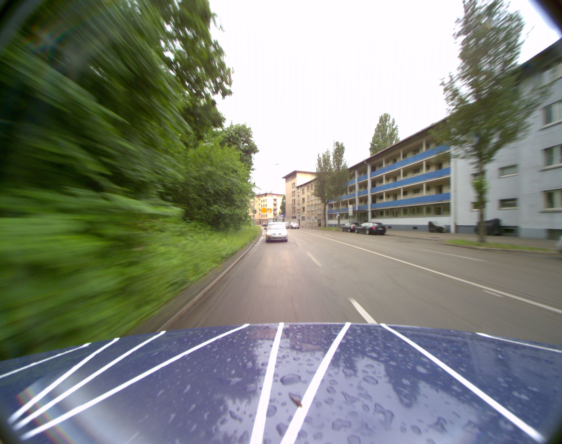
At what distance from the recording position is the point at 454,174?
65.0ft

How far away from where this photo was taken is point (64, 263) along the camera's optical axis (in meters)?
1.70

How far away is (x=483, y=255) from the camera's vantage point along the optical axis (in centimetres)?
951

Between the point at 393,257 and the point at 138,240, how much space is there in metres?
10.1

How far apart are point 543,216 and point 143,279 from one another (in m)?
21.5

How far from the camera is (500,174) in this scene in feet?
54.0

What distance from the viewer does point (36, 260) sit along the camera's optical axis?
60.7 inches

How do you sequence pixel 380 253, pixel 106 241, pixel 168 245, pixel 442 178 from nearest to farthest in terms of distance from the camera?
1. pixel 106 241
2. pixel 168 245
3. pixel 380 253
4. pixel 442 178

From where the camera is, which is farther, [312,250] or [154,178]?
[312,250]

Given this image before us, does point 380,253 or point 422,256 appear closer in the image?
point 422,256

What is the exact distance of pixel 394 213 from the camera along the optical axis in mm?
30077

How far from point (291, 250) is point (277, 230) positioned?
3.79 m

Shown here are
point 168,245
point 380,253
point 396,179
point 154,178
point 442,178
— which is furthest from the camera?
point 396,179

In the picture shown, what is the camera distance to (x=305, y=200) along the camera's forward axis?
197 feet

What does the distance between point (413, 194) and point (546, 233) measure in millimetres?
14553

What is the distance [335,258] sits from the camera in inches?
348

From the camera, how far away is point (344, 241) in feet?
51.4

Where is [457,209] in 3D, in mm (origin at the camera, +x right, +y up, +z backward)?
(17484, 1432, -19711)

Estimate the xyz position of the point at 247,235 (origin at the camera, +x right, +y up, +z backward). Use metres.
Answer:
(-2.62, -0.87, -14.74)

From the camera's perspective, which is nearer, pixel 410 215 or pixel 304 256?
pixel 304 256

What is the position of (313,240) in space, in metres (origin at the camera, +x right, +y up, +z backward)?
(2.72, -1.39, -17.04)

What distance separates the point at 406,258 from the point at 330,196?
25280 mm

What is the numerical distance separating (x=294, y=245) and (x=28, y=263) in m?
12.8
